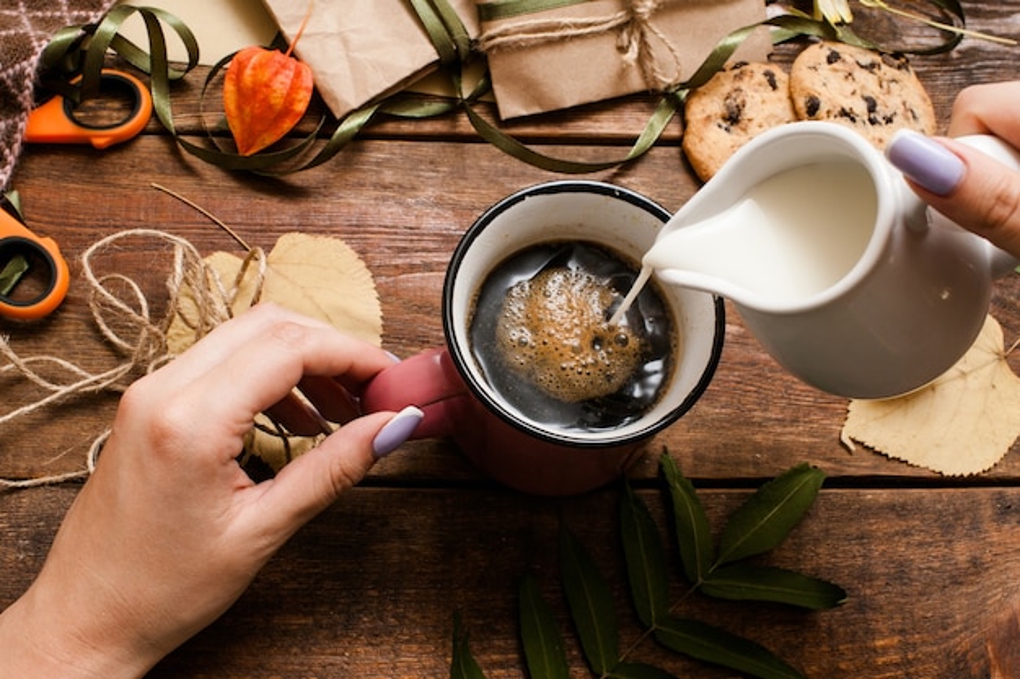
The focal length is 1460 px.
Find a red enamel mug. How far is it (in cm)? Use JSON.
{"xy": [486, 406], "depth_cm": 41.6}
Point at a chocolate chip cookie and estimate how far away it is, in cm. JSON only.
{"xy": [859, 91], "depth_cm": 51.9}
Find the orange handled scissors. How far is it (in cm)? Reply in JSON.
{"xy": [87, 132], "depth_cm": 50.7}
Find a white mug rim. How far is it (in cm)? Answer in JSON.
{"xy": [517, 417], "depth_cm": 41.4}
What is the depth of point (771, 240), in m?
0.397
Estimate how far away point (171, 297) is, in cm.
48.7
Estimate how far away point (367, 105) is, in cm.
51.4
